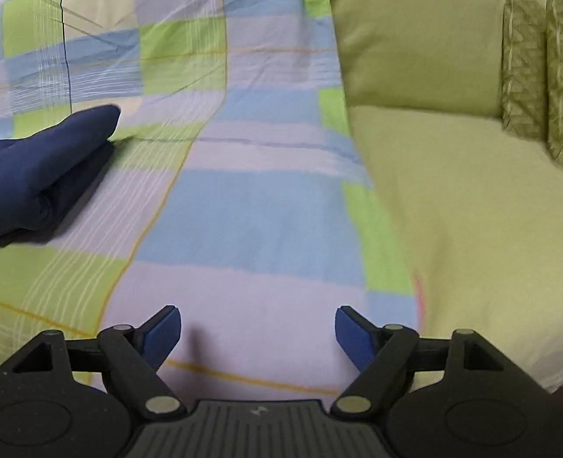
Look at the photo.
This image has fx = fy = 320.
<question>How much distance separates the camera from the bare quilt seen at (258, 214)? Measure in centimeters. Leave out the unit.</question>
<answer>26.3</answer>
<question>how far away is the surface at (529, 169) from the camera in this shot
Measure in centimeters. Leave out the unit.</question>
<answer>45.3</answer>
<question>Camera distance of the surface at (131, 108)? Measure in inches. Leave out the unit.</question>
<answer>20.9</answer>
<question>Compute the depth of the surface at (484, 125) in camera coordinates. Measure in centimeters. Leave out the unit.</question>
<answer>58.6</answer>
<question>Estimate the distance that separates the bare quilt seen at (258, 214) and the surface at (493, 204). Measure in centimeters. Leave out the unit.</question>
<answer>32.8</answer>
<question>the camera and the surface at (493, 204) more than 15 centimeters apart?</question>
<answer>yes</answer>
